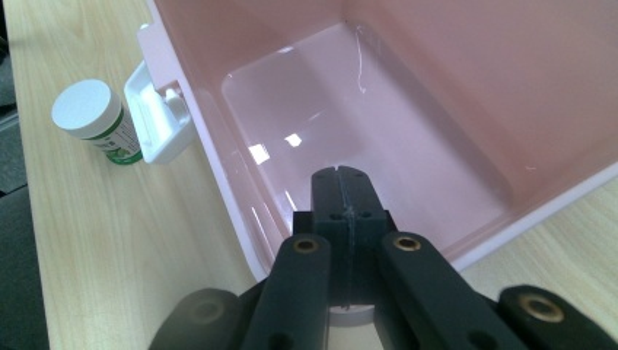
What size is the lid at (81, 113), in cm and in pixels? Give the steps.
Actual size ≈ 3.8 cm
Edges: (66, 129), (108, 86)
Size in pixels = sqrt((108 - 66)^2 + (129 - 86)^2) = 60 px
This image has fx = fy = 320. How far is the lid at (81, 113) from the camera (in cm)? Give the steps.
Distance from the camera = focal length * actual size / size in pixels = 320 * 3.8 / 60 = 20.3 cm
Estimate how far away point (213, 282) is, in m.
0.203
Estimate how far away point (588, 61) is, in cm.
14.8
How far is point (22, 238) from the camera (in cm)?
30.5
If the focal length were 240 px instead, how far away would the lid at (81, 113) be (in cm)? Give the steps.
Distance from the camera = focal length * actual size / size in pixels = 240 * 3.8 / 60 = 15.2 cm
